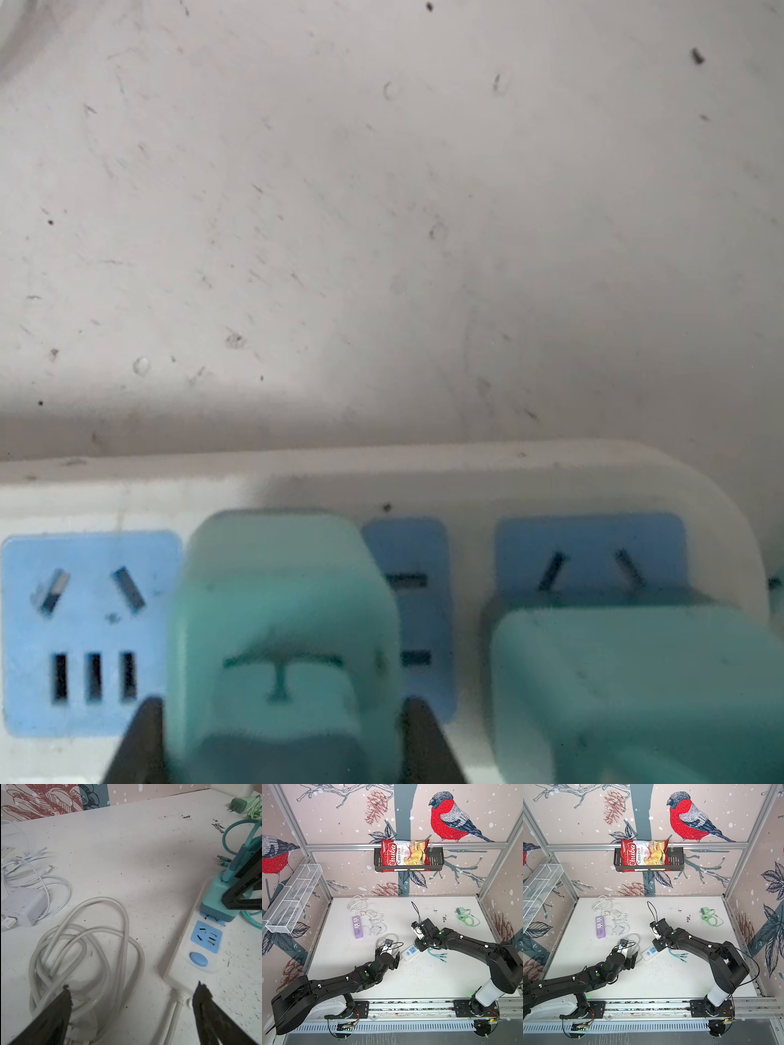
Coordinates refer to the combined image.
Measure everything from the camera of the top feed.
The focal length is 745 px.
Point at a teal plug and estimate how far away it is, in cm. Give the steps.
Position in the image: (273, 612)
Endpoints: (164, 746), (402, 746)
Size in the image = 402 - 164 = 238 px
Actual size ~ 2.6 cm
Depth = focal length * actual size / size in the image = 745 * 2.6 / 238 = 8.1 cm
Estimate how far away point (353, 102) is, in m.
0.166
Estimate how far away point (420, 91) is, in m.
0.166
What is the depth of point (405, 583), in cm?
13.1
